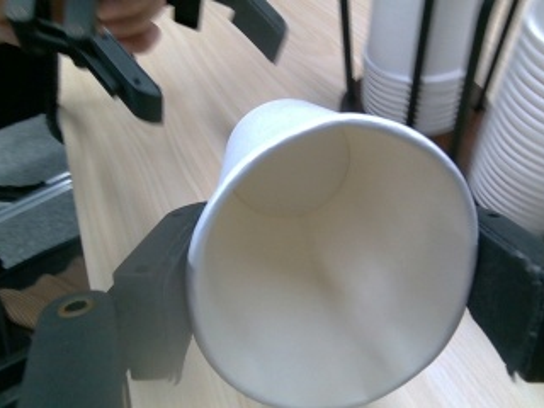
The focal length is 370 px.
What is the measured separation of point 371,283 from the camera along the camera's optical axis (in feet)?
0.36

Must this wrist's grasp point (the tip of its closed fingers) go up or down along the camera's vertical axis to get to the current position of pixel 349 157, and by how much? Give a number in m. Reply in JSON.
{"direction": "up", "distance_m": 0.026}

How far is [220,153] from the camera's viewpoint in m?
0.29

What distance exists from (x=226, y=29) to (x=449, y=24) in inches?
10.78

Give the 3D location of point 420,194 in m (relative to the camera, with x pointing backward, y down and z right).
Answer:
(-0.091, -0.002, 0.038)

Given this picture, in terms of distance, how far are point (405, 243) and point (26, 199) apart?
1.49m

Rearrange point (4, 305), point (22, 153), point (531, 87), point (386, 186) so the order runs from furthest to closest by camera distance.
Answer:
point (22, 153)
point (4, 305)
point (531, 87)
point (386, 186)

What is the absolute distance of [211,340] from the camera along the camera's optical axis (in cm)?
7.8

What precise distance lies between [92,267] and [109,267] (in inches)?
0.48

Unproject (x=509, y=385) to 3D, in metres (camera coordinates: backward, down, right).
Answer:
(-0.157, 0.081, 0.106)

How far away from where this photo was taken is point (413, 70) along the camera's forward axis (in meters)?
0.20

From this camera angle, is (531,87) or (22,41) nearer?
(531,87)

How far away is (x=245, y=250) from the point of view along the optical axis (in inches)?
4.95

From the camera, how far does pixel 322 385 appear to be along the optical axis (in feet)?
0.28

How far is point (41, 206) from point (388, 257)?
1.43 meters

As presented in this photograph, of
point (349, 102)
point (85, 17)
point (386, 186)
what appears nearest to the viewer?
point (386, 186)

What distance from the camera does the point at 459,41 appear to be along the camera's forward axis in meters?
0.20

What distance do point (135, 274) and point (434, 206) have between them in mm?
68

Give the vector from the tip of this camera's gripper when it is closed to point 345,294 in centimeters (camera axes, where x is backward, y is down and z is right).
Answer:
(-0.2, 2.2, 0.7)

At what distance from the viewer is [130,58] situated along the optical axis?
0.536 ft

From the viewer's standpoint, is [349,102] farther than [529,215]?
Yes

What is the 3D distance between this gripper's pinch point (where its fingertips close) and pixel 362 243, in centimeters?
2.2

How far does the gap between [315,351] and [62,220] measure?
1.34m

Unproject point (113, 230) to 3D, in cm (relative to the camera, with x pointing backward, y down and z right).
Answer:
(-25.9, 1.8, -10.8)

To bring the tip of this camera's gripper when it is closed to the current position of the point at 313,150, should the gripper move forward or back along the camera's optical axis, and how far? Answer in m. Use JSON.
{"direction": "forward", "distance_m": 0.040}

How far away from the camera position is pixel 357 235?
132 mm
